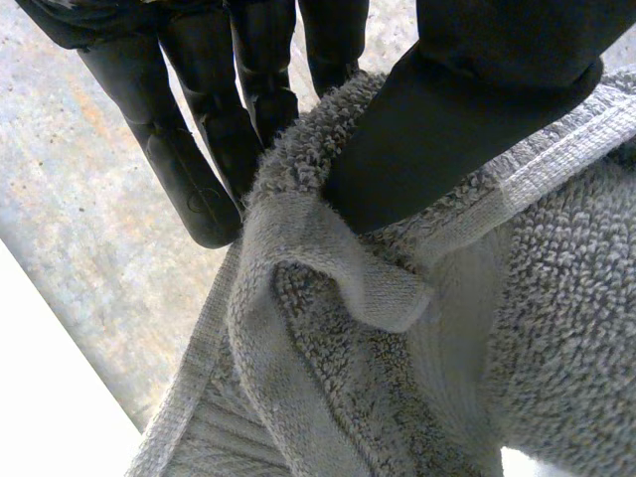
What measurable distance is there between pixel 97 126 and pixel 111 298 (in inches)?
11.15

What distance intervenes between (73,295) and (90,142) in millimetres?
252

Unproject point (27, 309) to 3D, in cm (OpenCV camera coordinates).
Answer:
(-44.5, 10.4, 59.0)

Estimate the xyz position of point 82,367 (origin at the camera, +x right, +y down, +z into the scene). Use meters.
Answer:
(-0.375, 0.199, 0.614)

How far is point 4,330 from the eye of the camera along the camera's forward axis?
0.56 m

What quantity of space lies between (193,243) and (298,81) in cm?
34.0

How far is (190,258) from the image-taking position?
0.66 meters

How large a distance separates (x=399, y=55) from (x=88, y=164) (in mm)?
581

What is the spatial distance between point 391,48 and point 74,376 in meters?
0.78

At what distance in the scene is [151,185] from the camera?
65.0 cm

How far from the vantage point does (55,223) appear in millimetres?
624

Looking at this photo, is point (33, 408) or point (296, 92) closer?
point (33, 408)

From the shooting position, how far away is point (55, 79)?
61.8cm

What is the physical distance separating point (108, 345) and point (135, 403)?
0.11 meters

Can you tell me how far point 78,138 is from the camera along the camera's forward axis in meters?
0.63

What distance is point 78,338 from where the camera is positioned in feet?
2.08

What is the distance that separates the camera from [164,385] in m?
0.66

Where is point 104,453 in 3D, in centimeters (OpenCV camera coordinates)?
(-31.2, 30.9, 56.3)

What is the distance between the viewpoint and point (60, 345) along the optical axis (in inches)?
23.69
